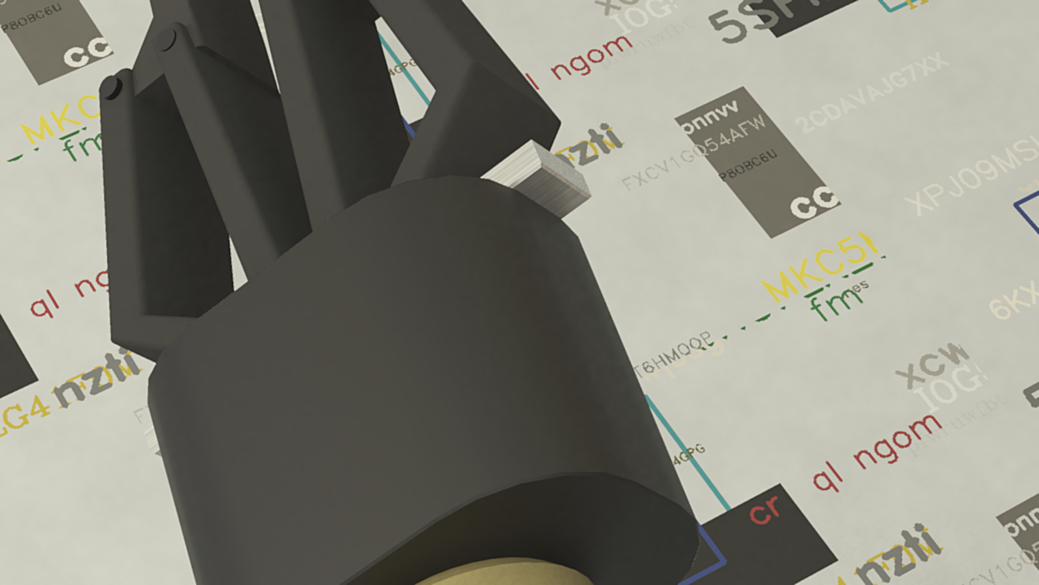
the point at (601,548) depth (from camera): 38 cm.
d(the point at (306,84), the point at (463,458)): 9 cm.
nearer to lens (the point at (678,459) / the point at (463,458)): The point at (463,458).
